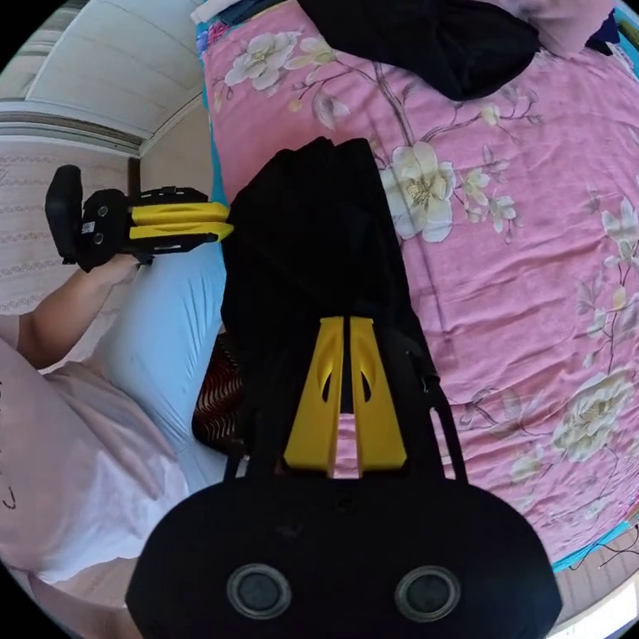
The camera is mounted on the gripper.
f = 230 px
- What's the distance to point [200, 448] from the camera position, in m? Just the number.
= 0.398
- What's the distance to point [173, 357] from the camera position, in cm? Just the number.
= 34.2
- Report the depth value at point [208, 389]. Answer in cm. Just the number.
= 47.2
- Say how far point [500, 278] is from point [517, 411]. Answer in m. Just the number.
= 0.172
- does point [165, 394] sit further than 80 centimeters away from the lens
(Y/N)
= N
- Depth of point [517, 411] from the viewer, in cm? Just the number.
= 21.0
